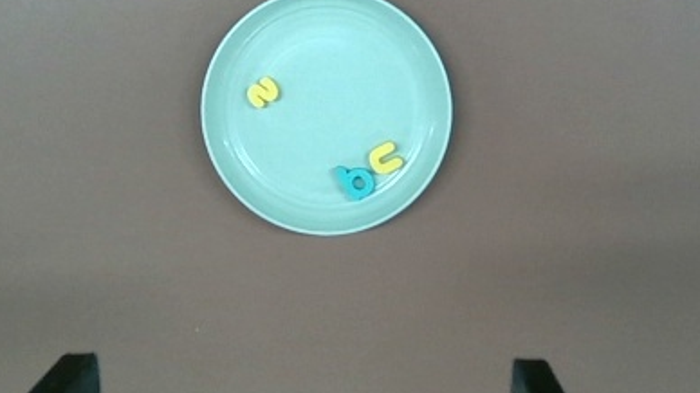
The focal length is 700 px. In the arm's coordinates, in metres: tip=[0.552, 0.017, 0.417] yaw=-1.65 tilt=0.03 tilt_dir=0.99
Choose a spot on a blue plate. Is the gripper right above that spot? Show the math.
Blue plate: pixel (356, 71)
Where the gripper would land: (354, 141)
Error right in the image ≈ 0.002 m
Error up in the image ≈ 0.057 m
Image right, in the arm's axes = (cos(yaw), sin(yaw)) = (cos(-1.65), sin(-1.65)) = (-0.079, -0.997)
Image up, in the arm's axes = (-sin(yaw), cos(yaw)) = (0.997, -0.079)
Move = error right · image right + error up · image up = 0.002 · (-0.079, -0.997) + 0.057 · (0.997, -0.079) = (0.057, -0.006) m
Target = tip + move = (0.552, 0.017) + (0.057, -0.006) = (0.609, 0.011) m
Distance to move = √(0.057² + (-0.006)²) = 0.057 m
Lined up (within 0.02 m)? 0.057 ≥ 0.02, so no
